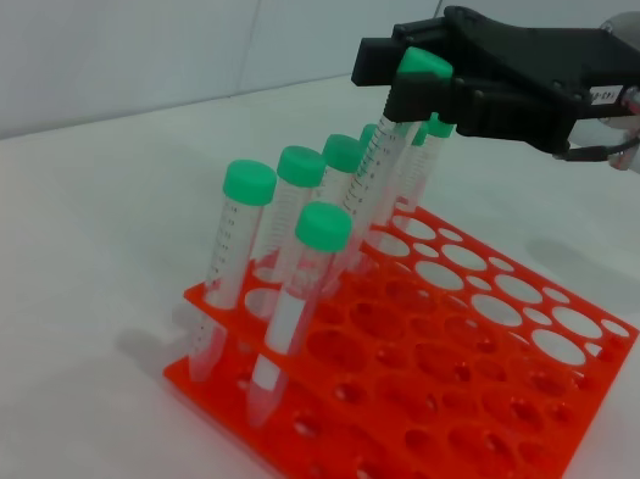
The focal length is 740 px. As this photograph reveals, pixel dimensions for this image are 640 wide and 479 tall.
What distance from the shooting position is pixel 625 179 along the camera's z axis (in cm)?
86.6

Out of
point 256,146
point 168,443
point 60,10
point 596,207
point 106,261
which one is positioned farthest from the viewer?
point 596,207

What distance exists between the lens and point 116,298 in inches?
15.50

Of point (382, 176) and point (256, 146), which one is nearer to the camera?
point (382, 176)

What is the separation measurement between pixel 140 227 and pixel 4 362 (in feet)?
0.473

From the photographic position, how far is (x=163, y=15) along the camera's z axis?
1.858 feet

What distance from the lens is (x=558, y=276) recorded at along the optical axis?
1.937 feet

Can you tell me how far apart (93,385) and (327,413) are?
107mm

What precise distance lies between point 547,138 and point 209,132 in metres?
0.355

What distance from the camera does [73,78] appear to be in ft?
1.727

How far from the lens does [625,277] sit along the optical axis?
628 mm

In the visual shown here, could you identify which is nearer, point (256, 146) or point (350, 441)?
point (350, 441)

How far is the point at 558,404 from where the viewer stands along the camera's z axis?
36.2cm

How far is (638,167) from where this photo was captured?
930 millimetres

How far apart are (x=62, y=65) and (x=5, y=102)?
0.048 meters

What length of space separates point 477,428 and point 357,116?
0.489 meters

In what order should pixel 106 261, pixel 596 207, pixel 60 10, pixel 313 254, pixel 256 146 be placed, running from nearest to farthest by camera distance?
1. pixel 313 254
2. pixel 106 261
3. pixel 60 10
4. pixel 256 146
5. pixel 596 207

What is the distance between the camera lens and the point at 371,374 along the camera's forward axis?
12.53 inches

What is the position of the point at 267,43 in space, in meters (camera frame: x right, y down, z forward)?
(-0.049, -0.185, 0.699)

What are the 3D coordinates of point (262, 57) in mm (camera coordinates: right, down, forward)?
(-55, -173, 707)

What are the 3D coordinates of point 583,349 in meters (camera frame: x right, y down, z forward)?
(0.143, 0.060, 0.408)

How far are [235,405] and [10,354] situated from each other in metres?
0.104

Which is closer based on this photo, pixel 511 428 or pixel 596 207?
pixel 511 428
